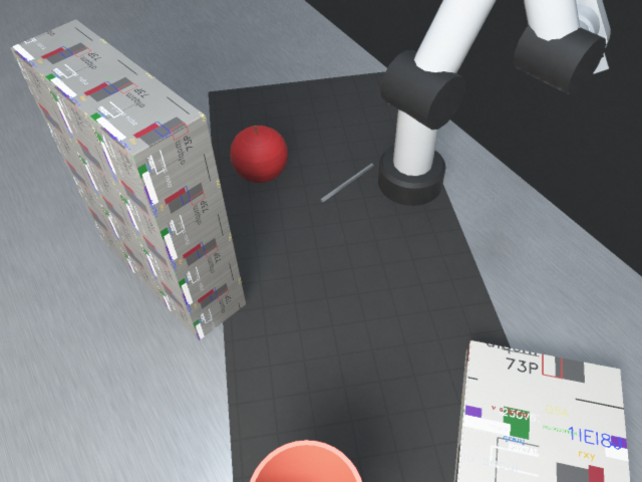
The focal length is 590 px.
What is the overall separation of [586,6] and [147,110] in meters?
0.504

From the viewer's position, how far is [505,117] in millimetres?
2189

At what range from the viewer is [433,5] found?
8.868ft

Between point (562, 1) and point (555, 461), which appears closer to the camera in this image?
point (555, 461)

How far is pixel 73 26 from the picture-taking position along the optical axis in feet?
1.542

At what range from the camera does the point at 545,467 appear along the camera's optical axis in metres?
0.452

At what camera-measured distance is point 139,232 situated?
0.480 meters

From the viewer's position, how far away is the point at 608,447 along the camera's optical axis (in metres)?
0.461

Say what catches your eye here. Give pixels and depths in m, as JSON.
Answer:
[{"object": "box", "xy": [138, 170], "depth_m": 0.383}]

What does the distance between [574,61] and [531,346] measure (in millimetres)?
260

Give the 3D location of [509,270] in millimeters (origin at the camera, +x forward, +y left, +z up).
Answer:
(599, -191, -30)

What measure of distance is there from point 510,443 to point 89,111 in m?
0.398

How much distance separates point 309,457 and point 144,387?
198 millimetres

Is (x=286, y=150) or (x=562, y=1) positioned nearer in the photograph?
(x=562, y=1)

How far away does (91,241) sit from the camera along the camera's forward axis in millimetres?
635

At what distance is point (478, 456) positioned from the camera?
458 mm

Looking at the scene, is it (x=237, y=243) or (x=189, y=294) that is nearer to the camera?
(x=189, y=294)

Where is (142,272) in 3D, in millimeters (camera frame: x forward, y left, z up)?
(569, 172, -30)
